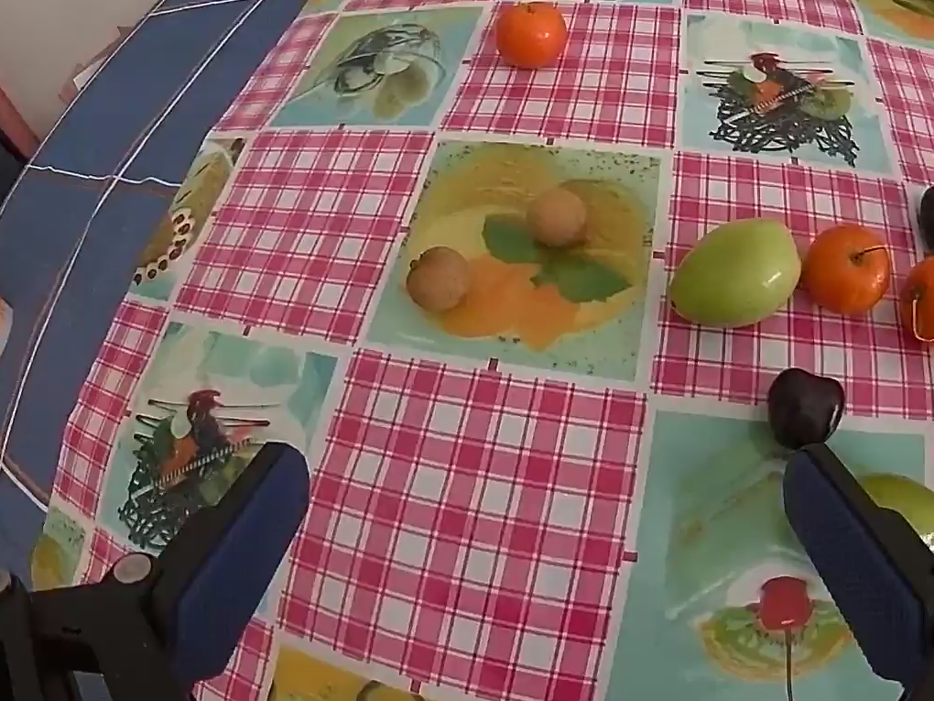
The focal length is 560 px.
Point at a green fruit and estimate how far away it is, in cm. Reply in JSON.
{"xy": [741, 271], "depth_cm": 19.2}
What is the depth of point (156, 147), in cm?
32.6
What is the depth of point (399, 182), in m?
0.27
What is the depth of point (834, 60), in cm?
28.8
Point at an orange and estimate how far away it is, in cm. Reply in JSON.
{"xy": [533, 27], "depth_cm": 28.1}
